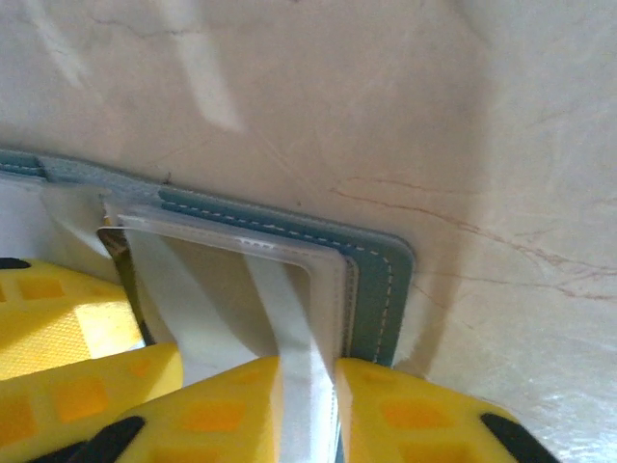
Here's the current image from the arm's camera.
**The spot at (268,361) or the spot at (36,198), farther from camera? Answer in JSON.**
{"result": "spot at (36,198)"}

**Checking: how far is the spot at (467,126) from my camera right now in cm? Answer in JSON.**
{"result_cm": 5.6}

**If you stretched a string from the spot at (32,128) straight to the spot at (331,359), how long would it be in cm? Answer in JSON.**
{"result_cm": 10.0}

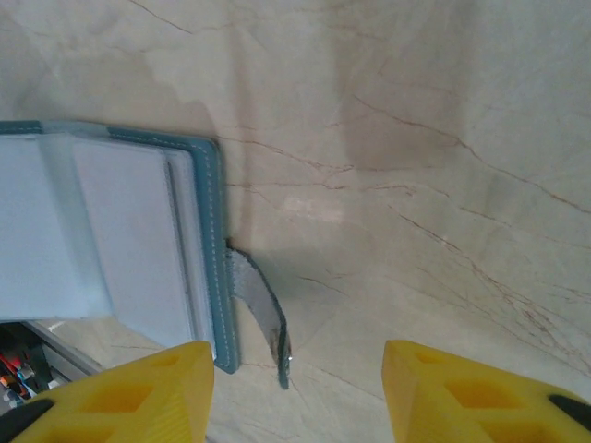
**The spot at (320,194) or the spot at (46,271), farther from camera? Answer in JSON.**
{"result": "spot at (46,271)"}

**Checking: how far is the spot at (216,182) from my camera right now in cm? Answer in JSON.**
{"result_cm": 12.4}

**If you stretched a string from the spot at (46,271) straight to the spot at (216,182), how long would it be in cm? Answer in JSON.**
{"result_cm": 11.8}

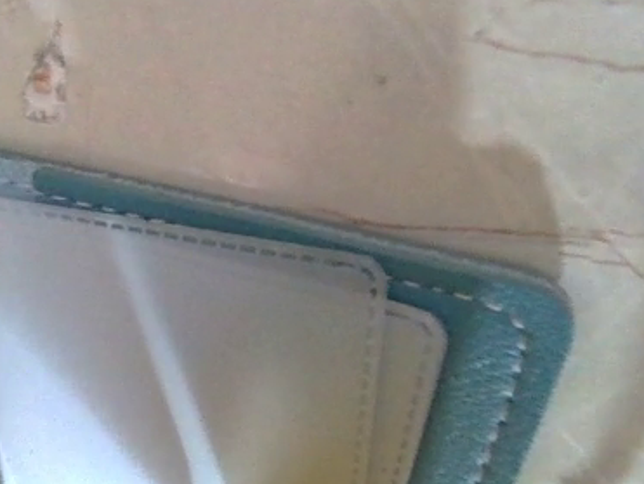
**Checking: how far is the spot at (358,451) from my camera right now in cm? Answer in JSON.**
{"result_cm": 7.6}

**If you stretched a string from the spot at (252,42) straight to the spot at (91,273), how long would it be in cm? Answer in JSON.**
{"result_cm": 3.1}

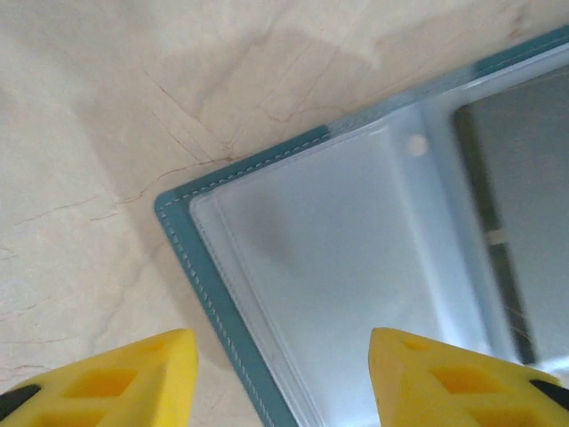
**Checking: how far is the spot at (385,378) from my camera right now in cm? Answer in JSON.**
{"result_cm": 8.0}

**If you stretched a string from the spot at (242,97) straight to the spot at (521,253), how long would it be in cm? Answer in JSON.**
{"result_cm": 9.8}

